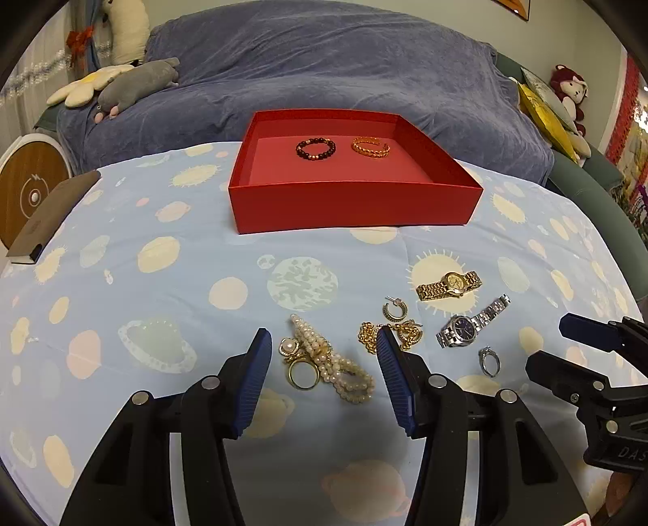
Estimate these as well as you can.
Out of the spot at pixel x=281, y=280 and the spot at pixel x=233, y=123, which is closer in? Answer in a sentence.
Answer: Between the spot at pixel x=281, y=280 and the spot at pixel x=233, y=123, the one more in the foreground is the spot at pixel x=281, y=280.
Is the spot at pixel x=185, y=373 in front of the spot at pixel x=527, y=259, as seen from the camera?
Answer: yes
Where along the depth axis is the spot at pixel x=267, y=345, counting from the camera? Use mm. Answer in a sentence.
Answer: The camera depth at the spot at pixel x=267, y=345 is 112 millimetres.
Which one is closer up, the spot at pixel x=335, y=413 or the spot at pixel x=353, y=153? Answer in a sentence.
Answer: Measured from the camera, the closer of the spot at pixel x=335, y=413 and the spot at pixel x=353, y=153 is the spot at pixel x=335, y=413.
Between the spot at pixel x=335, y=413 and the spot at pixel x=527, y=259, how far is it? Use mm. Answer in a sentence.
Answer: The vector from the spot at pixel x=527, y=259 to the spot at pixel x=335, y=413 has a length of 272 millimetres.
